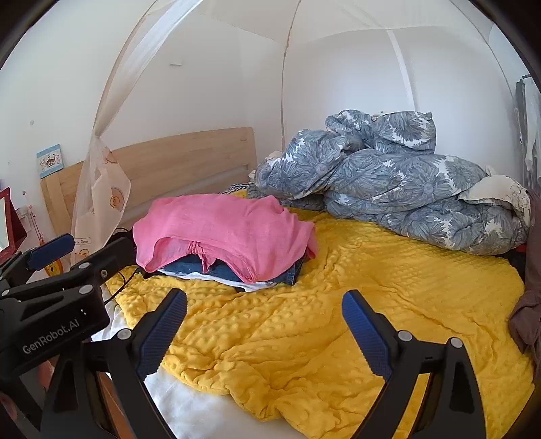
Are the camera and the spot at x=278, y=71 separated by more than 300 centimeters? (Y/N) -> N.
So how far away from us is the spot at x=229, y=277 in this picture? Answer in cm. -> Depth: 43.1 centimeters.
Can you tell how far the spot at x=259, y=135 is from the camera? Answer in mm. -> 1539 millimeters.
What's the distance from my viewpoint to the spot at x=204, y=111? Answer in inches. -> Around 44.7 inches.
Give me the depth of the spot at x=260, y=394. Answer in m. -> Somewhere near 0.203 meters.
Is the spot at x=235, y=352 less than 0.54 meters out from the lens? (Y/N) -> Y.
